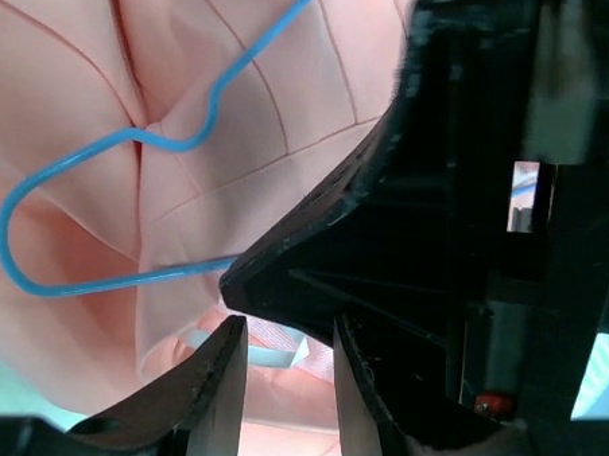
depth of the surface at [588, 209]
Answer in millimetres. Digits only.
77

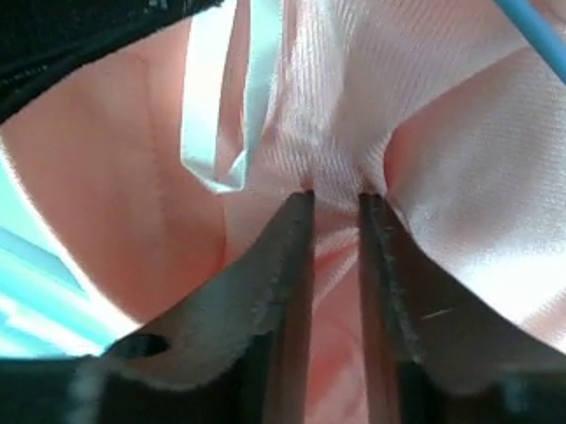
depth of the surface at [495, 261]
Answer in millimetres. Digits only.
134

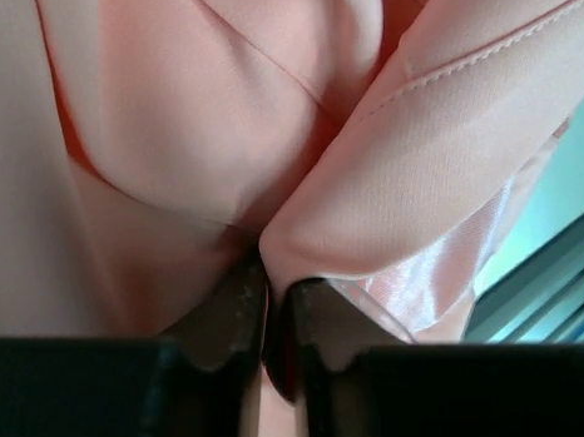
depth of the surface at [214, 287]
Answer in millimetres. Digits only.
126

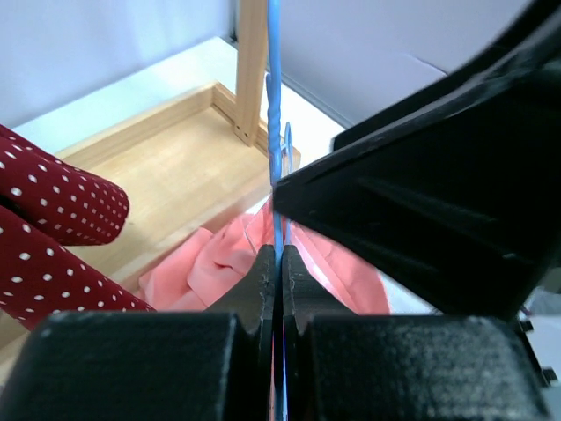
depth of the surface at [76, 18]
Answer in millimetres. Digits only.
554

